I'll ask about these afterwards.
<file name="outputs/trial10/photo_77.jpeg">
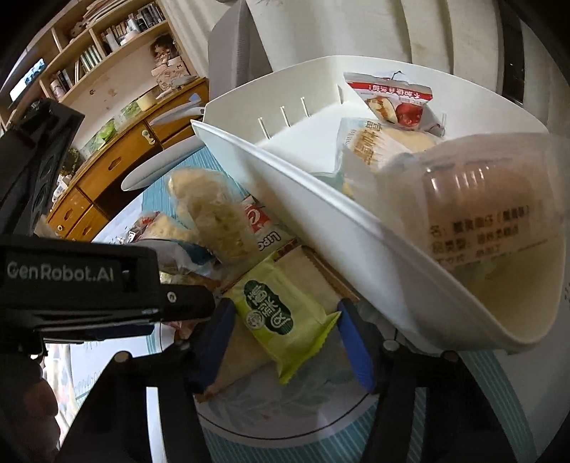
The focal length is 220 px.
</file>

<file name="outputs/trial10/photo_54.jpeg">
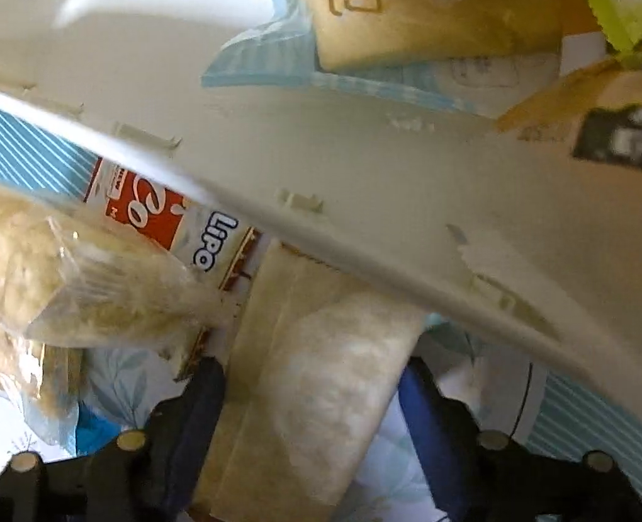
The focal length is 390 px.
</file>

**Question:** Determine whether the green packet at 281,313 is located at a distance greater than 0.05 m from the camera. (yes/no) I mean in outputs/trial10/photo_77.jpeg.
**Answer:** Yes

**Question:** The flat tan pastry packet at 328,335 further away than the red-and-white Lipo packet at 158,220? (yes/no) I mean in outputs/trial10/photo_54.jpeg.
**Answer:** No

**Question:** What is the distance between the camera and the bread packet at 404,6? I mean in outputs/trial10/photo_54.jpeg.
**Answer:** About 0.099 m

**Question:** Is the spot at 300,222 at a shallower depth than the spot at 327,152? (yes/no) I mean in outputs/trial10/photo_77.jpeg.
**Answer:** Yes

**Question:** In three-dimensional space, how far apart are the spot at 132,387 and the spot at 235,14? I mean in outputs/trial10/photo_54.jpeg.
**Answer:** About 0.167 m

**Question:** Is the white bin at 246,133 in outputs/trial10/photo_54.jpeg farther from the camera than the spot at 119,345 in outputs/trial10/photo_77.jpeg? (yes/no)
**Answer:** No

